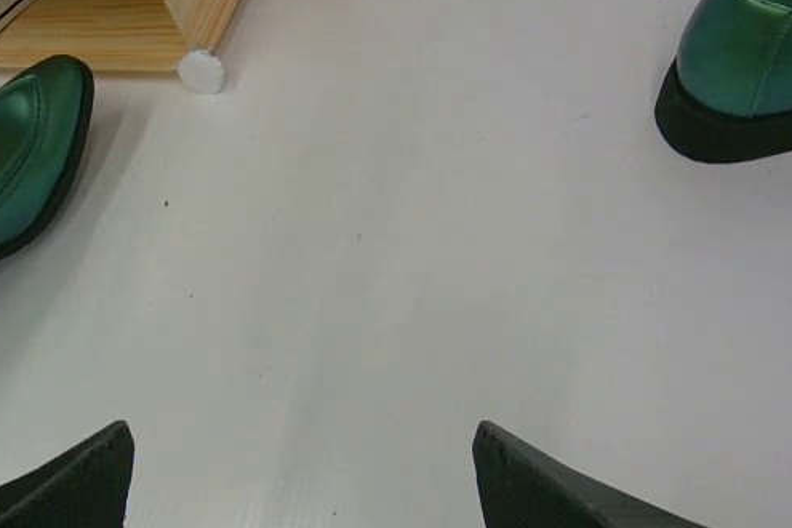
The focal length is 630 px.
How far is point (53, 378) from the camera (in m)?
0.425
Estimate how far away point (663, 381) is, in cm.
31.9
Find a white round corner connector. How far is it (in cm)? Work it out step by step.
Location: (202, 72)
Edges: (200, 50), (200, 93)
Span in the image = 93 - 50 = 43 px
Real span ≈ 3.3 cm
Distance from the camera = focal length × real span / span in the image = 630 × 3.3 / 43 = 48.3 cm
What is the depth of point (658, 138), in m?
0.379
